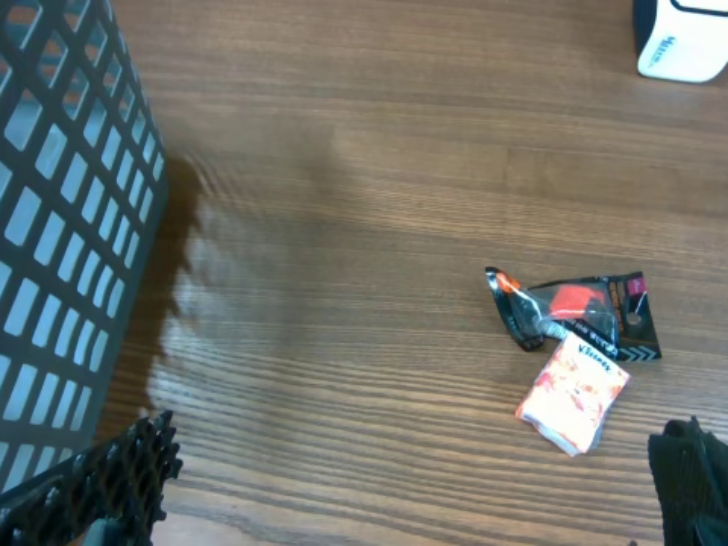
1. Forward distance along the tool axis, fingertips to the packet @ column 595, row 308? Tell me briefly.
I'd say 10.3in.
2. Side of the packet @ column 595, row 308 with respect to the end effector: left or right? Tell me briefly.
Right, as far as I can tell.
